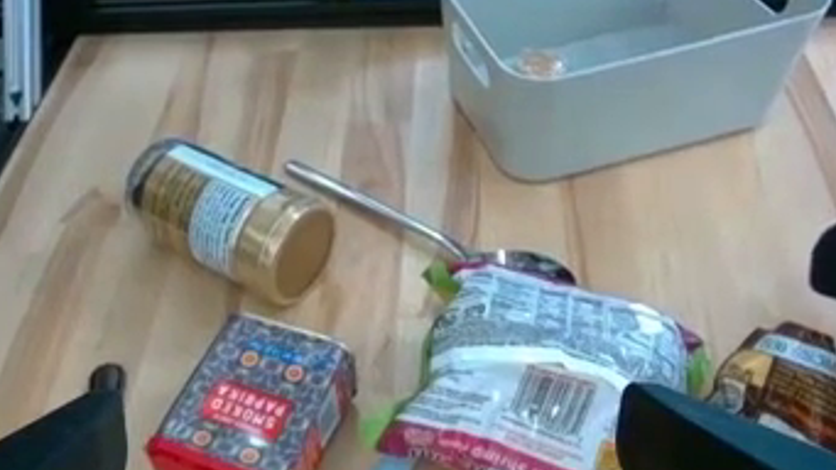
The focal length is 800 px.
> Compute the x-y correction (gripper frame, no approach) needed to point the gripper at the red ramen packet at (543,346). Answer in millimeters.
Right: 83 mm, then down: 81 mm
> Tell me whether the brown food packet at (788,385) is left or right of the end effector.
Right
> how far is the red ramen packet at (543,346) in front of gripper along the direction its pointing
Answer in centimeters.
Approx. 20.8 cm
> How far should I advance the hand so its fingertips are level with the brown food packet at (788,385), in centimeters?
Approx. 21.4 cm
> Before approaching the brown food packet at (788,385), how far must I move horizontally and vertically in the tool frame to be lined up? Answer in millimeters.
Right: 195 mm, then down: 103 mm
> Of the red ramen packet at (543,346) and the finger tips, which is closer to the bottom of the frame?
The finger tips
